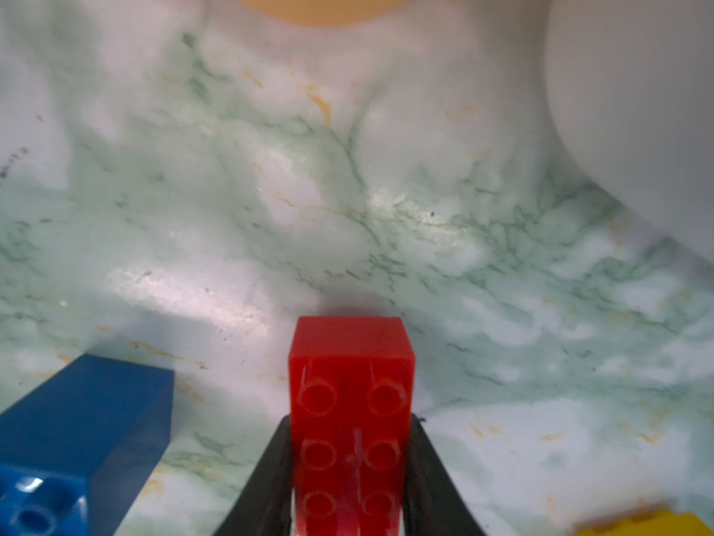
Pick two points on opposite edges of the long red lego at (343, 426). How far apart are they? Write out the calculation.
True size ≈ 3.0 cm
Endpoints: (291, 426), (409, 426)
Size in pixels = 409 − 291 = 118 px
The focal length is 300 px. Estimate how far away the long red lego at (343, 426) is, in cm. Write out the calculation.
Depth = focal length × true size ÷ size in pixels = 300 × 3.0 ÷ 118 = 7.6 cm
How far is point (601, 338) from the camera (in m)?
0.105
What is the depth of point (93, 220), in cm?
9.1
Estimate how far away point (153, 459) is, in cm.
10.2
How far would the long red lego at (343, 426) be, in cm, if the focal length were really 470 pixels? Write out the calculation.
Depth = focal length × true size ÷ size in pixels = 470 × 3.0 ÷ 118 = 11.9 cm
